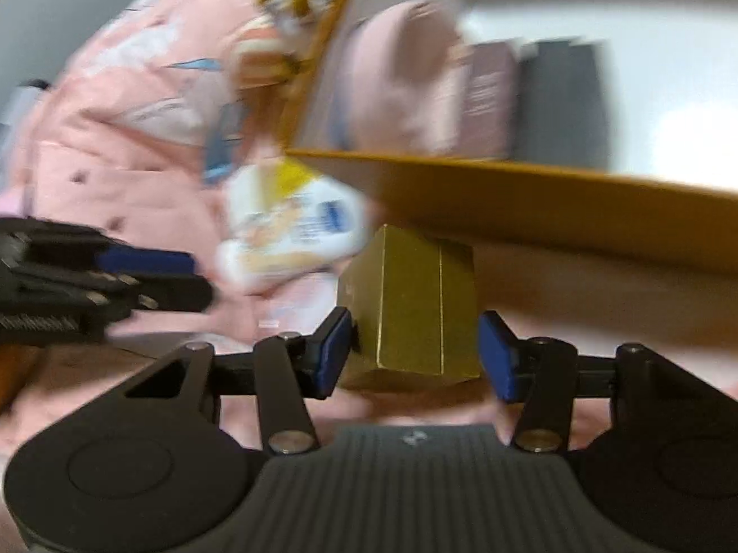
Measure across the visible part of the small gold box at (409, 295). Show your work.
Real size: about 4.9 cm
Endpoints: (409, 230), (409, 378)
Apparent size = 378 - 230 = 148 px
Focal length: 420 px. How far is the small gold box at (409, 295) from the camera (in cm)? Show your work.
Distance from the camera = focal length * real size / apparent size = 420 * 4.9 / 148 = 13.9 cm
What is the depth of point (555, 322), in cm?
19.5
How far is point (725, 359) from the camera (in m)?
0.143
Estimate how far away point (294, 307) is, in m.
0.260
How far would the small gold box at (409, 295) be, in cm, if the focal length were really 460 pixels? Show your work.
Distance from the camera = focal length * real size / apparent size = 460 * 4.9 / 148 = 15.2 cm
